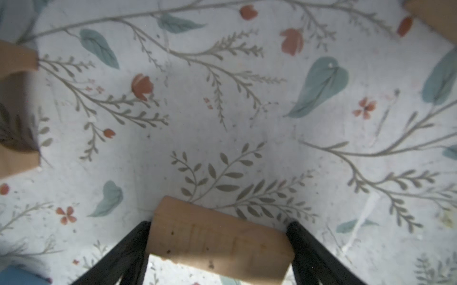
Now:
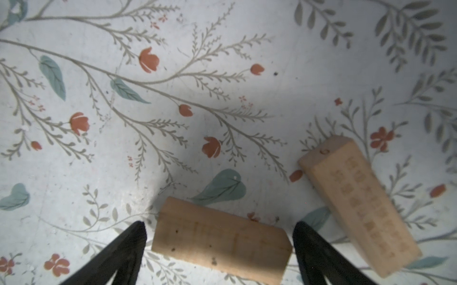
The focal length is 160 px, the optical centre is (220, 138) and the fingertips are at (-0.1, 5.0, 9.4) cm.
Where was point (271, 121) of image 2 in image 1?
out of view
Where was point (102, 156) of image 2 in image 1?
[177, 112]
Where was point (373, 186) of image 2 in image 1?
out of view
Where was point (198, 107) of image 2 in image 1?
[261, 1]
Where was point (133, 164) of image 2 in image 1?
[212, 106]
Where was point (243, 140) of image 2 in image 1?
[326, 14]
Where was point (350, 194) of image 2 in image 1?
out of view
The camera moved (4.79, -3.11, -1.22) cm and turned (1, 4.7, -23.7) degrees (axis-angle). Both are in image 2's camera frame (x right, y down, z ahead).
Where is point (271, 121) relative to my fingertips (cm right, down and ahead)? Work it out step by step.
Match in image 1: out of view, so can't triangulate
Depth ≈ 9.1 cm
Right of the camera = (x - centre x) × depth / focal length = (271 - 220) × 9.1 / 160 = 2.9 cm
Down from the camera = (y - centre y) × depth / focal length = (121 - 138) × 9.1 / 160 = -1.0 cm
Offset = (right, down, depth) - fingertips = (2.9, -1.0, 9.1) - (-0.1, 5.0, 9.4) = (3.0, -6.0, -0.3) cm
If I closed now, would that point be between the fingertips? no
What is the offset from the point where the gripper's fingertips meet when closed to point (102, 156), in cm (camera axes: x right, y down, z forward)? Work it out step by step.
Match in image 1: (177, 112)
Lens distortion: small
Corrected for the turn = (177, 112) rotated by (-1, -4.7, 23.7) degrees = (177, 96)
Parallax in x = 177 - 102 = 75 px
Pixels from centre = 177 - 220 = -43 px
Depth = (focal length × move right - pixels from centre × move ahead) / parallax = (160 × 4.79 - (-43) × (-1.22)) / 75 = (766.4 - 52.46) / 75 = 713.94 / 75 = 9.5 cm
Right of the camera = (x - centre x) × depth / focal length = (102 - 220) × 9.5 / 160 = -7.0 cm
Down from the camera = (y - centre y) × depth / focal length = (156 - 138) × 9.5 / 160 = 1.1 cm
Offset = (right, down, depth) - fingertips = (-7.0, 1.1, 9.5) - (-0.1, 5.0, 9.4) = (-6.9, -3.9, 0.1) cm
If I closed now, would that point be between the fingertips? no
